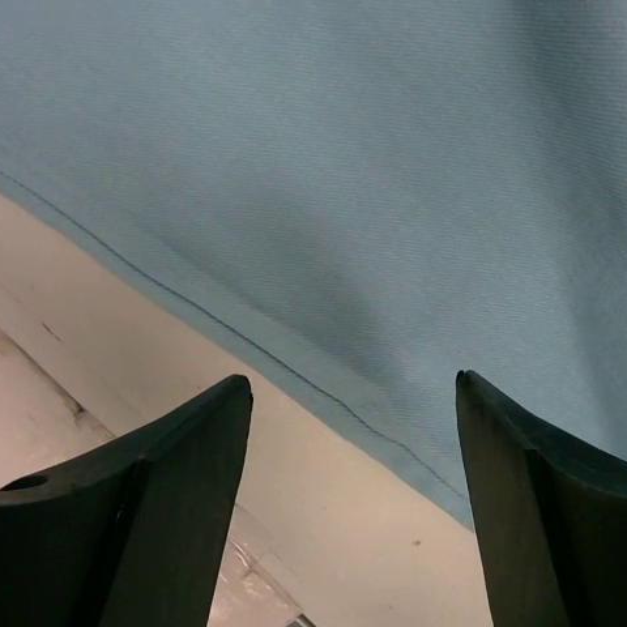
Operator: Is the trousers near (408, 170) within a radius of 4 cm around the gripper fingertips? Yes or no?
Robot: no
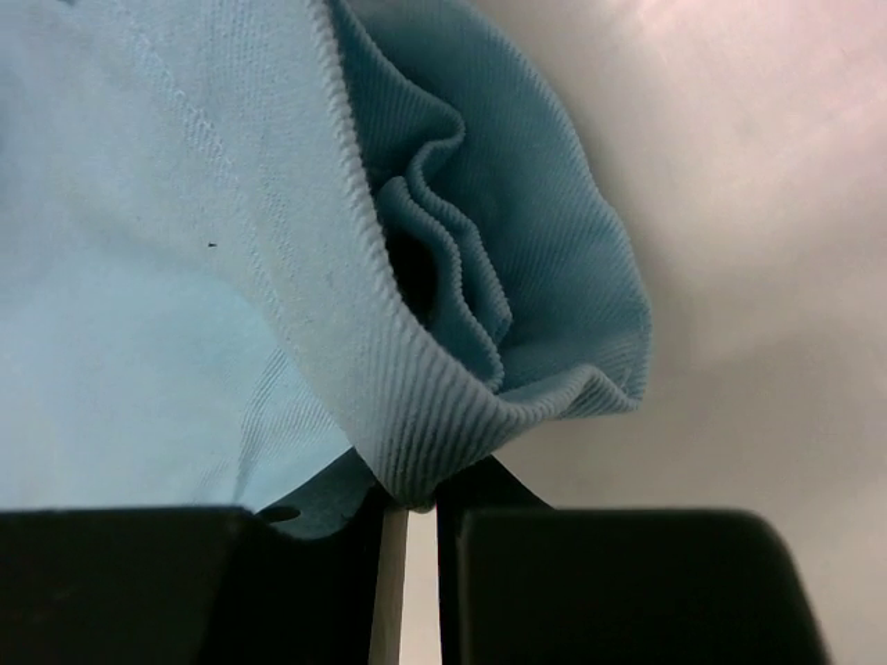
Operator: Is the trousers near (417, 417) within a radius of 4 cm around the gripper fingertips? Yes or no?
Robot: no
